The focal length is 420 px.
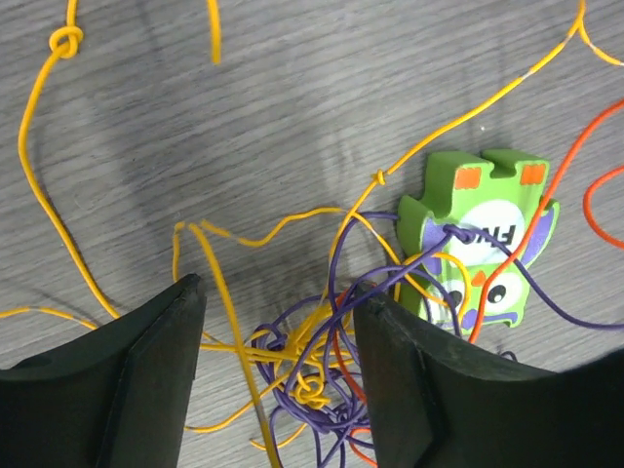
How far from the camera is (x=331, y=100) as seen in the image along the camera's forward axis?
0.448 feet

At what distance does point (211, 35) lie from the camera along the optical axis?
11.9 centimetres

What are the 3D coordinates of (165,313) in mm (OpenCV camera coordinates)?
(-37, 20, 103)

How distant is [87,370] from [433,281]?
121 millimetres

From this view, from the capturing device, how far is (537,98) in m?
0.157

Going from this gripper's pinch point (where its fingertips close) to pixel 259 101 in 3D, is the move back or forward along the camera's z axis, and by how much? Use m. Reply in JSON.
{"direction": "back", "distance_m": 0.018}

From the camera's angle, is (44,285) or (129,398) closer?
(129,398)

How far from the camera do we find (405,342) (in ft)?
0.288

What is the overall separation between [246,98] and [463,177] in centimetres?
7.4

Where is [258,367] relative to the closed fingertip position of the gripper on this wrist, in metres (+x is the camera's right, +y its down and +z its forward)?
(-0.008, 0.034, 0.017)

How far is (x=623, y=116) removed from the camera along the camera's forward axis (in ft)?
0.562

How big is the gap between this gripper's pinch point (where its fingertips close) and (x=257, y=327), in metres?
0.025

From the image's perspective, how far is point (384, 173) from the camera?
0.152 m

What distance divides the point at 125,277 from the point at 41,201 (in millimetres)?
36

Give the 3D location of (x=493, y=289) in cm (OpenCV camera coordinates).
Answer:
(6.8, 2.1, 16.4)

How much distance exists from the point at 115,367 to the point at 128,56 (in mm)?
88

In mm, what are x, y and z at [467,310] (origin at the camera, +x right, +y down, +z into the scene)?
(59, 29, 164)

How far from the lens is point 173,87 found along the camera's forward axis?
0.122m

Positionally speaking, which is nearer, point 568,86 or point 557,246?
point 568,86

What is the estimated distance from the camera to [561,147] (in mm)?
169

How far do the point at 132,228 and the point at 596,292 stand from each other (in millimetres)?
210

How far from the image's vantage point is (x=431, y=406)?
0.070 meters

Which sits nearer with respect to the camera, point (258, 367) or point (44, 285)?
point (44, 285)

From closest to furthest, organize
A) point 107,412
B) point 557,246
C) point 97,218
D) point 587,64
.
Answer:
point 107,412 → point 97,218 → point 587,64 → point 557,246

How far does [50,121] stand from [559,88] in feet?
0.563

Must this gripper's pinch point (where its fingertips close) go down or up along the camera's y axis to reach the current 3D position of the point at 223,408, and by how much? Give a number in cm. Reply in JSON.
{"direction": "down", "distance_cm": 5.5}

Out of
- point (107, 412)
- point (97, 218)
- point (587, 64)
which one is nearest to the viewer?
point (107, 412)
